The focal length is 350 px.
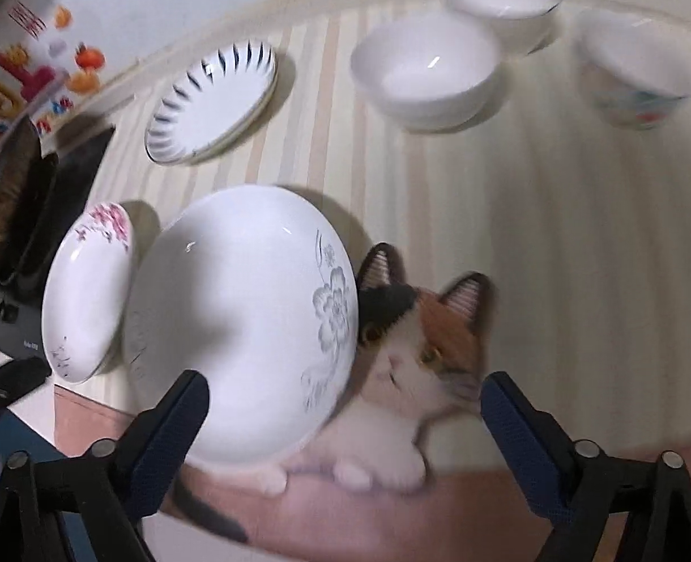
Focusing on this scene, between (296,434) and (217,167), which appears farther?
(217,167)

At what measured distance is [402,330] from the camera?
0.224 metres

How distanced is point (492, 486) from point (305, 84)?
38.5cm

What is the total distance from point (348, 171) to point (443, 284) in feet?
0.391

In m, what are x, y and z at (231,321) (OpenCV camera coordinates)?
(-0.090, 0.032, 0.266)

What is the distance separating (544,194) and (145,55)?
1.830 ft

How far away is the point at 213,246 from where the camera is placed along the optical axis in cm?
29.2

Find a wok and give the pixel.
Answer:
(7,193)

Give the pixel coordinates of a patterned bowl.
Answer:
(630, 74)

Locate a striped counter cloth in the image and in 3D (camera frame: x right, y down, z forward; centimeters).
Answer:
[601,244], at (18.0, -2.5, 19.6)

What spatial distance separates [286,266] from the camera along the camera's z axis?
0.832 feet

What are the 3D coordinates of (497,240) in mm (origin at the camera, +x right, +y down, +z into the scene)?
(104, -27, 221)

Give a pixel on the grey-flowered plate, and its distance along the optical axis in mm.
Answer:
(239, 317), 264 mm

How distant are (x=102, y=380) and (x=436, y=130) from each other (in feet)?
1.335

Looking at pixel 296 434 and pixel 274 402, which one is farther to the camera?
pixel 274 402

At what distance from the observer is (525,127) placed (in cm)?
23.6

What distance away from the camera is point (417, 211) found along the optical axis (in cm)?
24.5

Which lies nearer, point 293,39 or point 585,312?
point 585,312

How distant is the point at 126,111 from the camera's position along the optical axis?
0.448 m

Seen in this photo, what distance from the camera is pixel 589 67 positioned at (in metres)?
0.230

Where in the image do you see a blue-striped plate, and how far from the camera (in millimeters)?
(210, 102), 363 millimeters

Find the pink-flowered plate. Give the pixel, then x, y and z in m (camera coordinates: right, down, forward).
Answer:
(86,295), at (-0.319, 0.018, 0.343)

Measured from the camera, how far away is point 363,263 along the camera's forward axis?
245 mm
